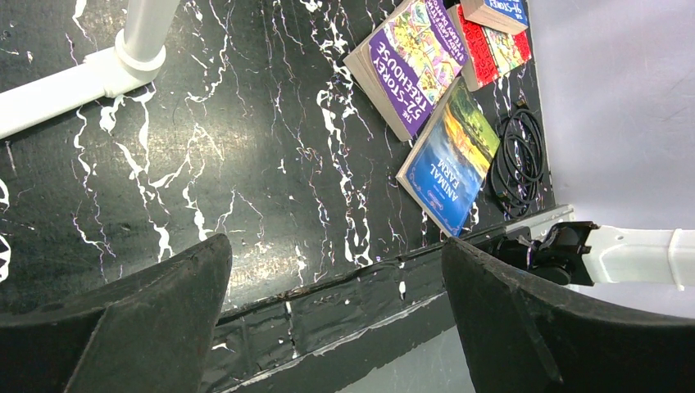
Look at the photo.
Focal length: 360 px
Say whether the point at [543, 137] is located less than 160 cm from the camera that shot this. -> Yes
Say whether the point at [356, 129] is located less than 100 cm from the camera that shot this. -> Yes
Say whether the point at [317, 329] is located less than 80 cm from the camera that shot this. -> Yes
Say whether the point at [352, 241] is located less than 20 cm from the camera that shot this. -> No
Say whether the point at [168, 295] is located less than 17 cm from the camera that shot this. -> Yes
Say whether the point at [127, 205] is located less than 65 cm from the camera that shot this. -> Yes
